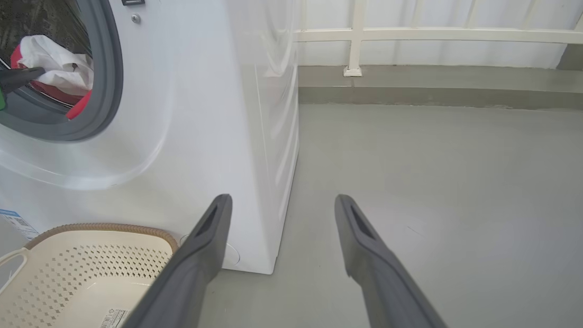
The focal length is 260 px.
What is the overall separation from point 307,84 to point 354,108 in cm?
19.4

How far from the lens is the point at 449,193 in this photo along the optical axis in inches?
24.10

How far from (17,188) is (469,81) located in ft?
4.153

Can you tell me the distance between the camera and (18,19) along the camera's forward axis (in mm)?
409

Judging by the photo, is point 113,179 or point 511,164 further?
point 511,164

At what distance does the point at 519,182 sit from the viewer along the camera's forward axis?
62.0cm

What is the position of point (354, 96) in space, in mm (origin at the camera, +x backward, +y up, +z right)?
(-967, 250, 229)

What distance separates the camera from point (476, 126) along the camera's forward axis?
0.814 metres

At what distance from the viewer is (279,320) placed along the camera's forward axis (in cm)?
41.8

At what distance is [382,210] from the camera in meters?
0.581

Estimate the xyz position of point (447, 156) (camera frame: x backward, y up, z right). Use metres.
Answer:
(-0.714, 0.022, 0.412)

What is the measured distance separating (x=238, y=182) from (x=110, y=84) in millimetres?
176

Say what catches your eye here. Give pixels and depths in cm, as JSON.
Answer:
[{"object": "washing machine", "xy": [190, 102], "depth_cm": 24.8}]

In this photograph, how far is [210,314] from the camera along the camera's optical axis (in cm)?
42.8

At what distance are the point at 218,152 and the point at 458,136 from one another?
75.9 centimetres

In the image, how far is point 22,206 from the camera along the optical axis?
42.7 centimetres

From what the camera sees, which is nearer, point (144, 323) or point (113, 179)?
point (144, 323)

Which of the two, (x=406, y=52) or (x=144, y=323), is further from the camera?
(x=406, y=52)
